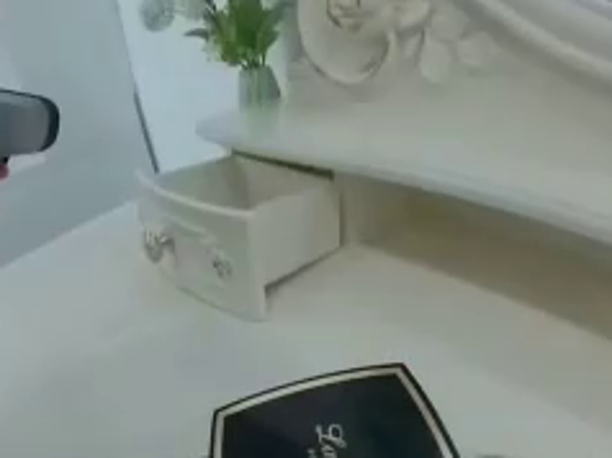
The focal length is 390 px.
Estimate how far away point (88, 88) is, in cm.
72.6
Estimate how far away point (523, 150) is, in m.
0.251
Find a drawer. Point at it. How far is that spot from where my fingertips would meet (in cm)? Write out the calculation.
Where the fingertips would meet: pixel (321, 456), depth ~ 10.7 cm
Drawer: pixel (232, 225), depth ~ 23.0 cm
Forward = object depth - fingertip depth = 23.0 - 10.7 = 12.3 cm
Right of the fingertips ~ -6.2 cm
Down from the fingertips ~ -8.3 cm
Straight-line distance = sqrt(forward**2 + right**2 + down**2) = sqrt(12.3**2 + (-6.2)**2 + (-8.3)**2) = 16.1 cm
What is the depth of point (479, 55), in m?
0.272
